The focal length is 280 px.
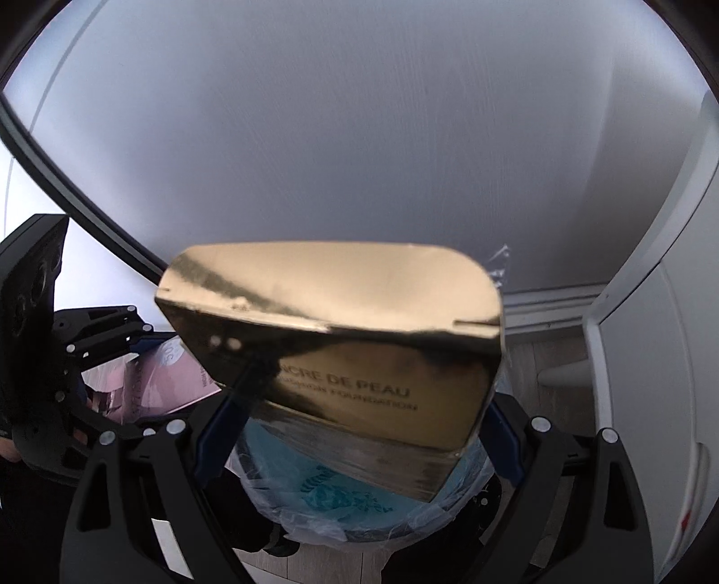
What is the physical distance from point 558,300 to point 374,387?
1.631 feet

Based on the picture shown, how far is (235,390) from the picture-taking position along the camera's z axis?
8.0cm

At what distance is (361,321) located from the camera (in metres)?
0.043

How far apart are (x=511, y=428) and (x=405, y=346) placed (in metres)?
0.059

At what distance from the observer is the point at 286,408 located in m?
0.077

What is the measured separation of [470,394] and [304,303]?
3.4 centimetres

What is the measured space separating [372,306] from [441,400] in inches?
0.92

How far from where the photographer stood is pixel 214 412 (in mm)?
76

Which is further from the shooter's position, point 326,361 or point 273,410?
point 273,410

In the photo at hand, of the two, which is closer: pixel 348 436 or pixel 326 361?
pixel 326 361

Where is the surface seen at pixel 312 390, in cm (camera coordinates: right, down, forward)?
(-1.0, 2.1, 6.1)

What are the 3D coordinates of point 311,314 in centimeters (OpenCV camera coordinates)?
(-0.8, 0.2, 4.6)

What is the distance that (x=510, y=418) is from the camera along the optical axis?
7.4 cm

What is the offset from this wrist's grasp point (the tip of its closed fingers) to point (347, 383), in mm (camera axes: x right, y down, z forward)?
(-3, -20, -75)

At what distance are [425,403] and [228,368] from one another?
0.052 metres

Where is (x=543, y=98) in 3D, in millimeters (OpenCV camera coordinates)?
(165, -178, 152)

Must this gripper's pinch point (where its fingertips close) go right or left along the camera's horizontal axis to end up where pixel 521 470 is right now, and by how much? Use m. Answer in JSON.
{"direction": "right", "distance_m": 0.045}

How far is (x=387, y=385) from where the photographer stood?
0.050 meters

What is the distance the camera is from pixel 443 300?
0.138 feet

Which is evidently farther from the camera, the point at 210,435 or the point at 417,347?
the point at 210,435

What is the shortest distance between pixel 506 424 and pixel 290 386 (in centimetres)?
6.6

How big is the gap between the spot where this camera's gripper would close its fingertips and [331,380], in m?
0.078

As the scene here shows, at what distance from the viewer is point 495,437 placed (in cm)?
7.6

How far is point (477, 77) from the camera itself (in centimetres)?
15.5
